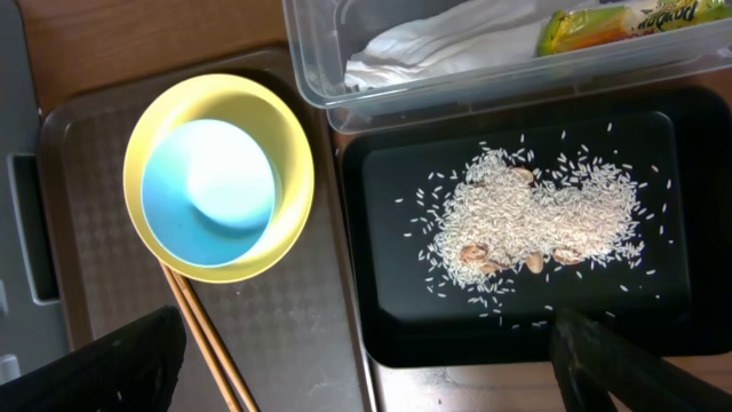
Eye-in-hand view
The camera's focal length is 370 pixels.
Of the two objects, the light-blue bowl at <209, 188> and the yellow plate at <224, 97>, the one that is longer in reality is the yellow plate.
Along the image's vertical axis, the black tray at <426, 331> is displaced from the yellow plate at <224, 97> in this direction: down.
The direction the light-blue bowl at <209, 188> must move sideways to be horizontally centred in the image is right.
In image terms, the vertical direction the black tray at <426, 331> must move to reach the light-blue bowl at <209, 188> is up.
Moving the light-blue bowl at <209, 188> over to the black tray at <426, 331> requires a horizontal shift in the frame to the right.
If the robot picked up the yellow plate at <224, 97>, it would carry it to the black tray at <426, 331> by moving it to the right in the frame.
